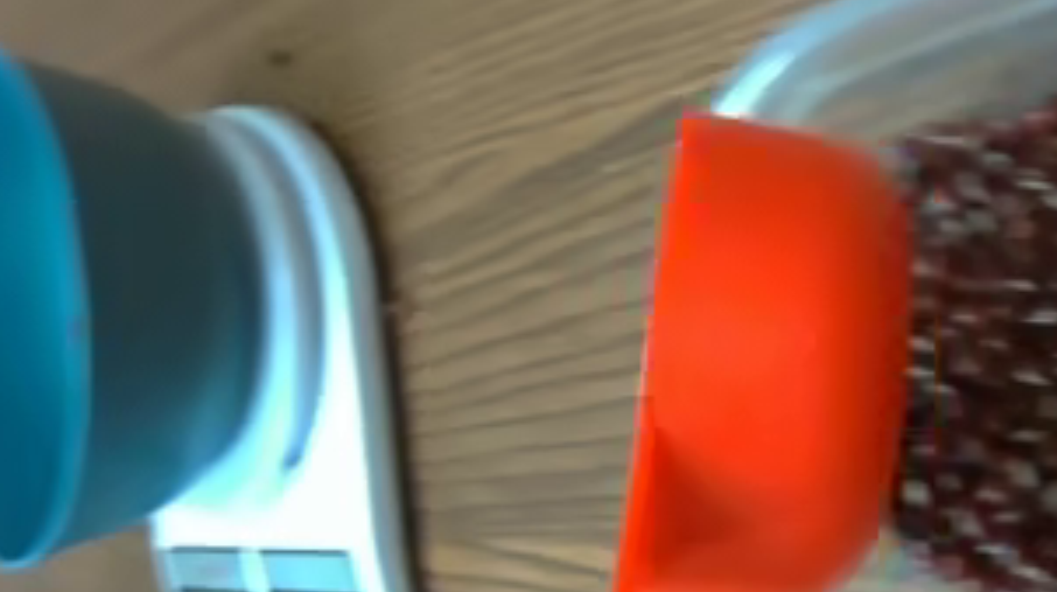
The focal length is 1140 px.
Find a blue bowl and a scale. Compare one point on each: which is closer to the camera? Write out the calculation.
Blue bowl: pixel (82, 260), depth: about 30.3 cm
Scale: pixel (285, 562), depth: about 40.0 cm
Comparison: 30.3 < 40.0
Closer: blue bowl
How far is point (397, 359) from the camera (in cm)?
38.3
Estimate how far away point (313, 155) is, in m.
0.380
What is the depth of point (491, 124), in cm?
34.4
